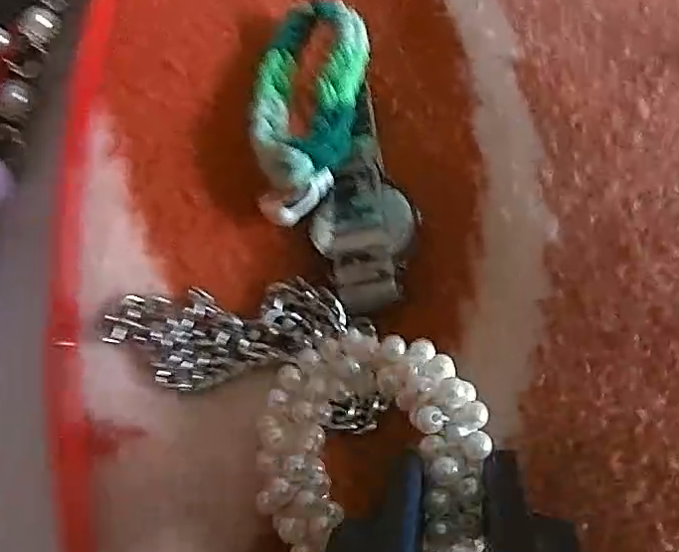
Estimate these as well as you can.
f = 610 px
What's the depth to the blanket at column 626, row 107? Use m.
0.185 meters.
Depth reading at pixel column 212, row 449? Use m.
0.139 meters.
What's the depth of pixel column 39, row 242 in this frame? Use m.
0.134 meters.
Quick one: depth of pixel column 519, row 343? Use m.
0.146 meters.
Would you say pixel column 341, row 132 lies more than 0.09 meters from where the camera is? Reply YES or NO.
YES.
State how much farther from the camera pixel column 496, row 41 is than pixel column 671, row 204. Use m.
0.047 meters.
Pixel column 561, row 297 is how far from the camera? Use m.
0.150 meters.
